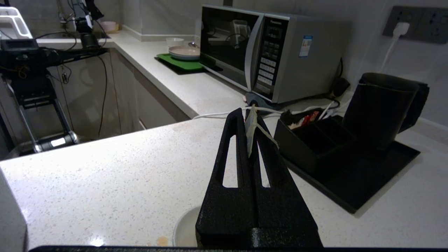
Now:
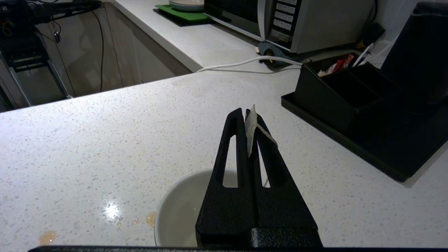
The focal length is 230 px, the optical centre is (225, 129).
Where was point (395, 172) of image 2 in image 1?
[348, 205]
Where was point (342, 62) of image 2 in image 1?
[309, 117]
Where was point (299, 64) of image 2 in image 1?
[279, 112]
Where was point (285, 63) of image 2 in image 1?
[267, 112]
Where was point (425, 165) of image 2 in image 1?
[373, 200]
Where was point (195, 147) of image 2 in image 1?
[193, 184]
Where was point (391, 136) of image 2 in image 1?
[349, 176]
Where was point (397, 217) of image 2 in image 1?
[347, 241]
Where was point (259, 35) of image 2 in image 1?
[246, 86]
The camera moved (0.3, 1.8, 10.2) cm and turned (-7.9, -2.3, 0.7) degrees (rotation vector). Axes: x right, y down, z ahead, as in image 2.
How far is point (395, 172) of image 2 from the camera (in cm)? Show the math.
Match in image 1: (348, 205)
Lens distortion: small
With the camera's turn undone = (348, 205) rotated by (7.9, 2.3, -0.7) degrees = (356, 171)
Parallax in x = 356 - 395 = -39 px
Pixels from centre = 356 - 225 = 131 px
Depth = (focal length * move right - pixels from centre * move ahead) / parallax = (230 * 0.3 - 131 * 10.2) / (-39) = (69 - 1336.2) / (-39) = -1267.2 / (-39) = 32.5 cm
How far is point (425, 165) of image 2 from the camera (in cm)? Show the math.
Match in image 1: (373, 200)
Lens distortion: small
With the camera's turn undone = (373, 200) rotated by (7.9, 2.3, -0.7) degrees = (382, 166)
Parallax in x = 382 - 425 = -43 px
Pixels from centre = 382 - 225 = 157 px
Depth = (focal length * move right - pixels from centre * move ahead) / parallax = (230 * 0.3 - 157 * 10.2) / (-43) = (69 - 1601.4) / (-43) = -1532.4 / (-43) = 35.6 cm
